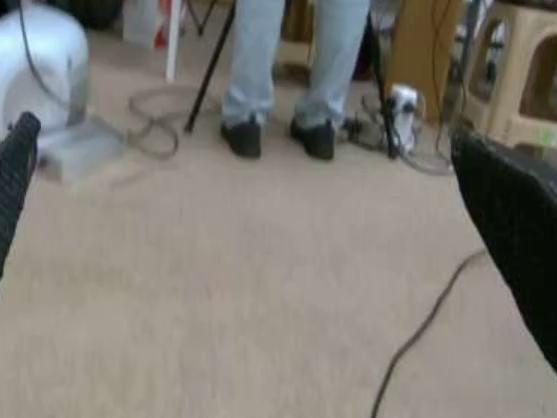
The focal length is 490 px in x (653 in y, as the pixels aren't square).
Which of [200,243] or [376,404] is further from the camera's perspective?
[200,243]

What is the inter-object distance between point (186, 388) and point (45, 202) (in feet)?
1.71

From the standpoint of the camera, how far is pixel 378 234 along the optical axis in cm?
124.4

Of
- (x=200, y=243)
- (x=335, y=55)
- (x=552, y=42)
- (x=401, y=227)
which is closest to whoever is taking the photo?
(x=200, y=243)

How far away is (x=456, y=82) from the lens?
216.0 cm

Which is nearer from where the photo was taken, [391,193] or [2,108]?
[2,108]

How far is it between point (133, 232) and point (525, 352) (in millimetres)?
773

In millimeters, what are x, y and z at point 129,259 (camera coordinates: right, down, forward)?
(-292, 75, 931)

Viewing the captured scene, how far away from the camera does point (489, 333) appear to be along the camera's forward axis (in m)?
1.01

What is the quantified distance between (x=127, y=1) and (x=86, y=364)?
1.97 meters

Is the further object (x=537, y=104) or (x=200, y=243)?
(x=537, y=104)

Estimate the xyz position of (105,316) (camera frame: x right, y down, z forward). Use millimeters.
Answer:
(-287, 135, 790)

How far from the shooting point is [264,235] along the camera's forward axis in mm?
1120

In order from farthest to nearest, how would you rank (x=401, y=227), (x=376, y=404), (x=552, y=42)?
1. (x=552, y=42)
2. (x=401, y=227)
3. (x=376, y=404)

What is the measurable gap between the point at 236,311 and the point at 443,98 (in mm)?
1574

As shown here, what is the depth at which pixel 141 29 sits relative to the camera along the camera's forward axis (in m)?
2.39

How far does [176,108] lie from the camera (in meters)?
1.71

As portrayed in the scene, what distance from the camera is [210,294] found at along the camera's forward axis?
0.90m

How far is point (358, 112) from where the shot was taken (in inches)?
81.72

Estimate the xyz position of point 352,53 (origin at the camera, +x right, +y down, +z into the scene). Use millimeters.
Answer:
(223, -359, 1508)

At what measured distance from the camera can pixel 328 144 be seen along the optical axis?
5.151ft

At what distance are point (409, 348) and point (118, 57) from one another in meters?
1.70

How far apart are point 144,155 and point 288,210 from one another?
423 millimetres
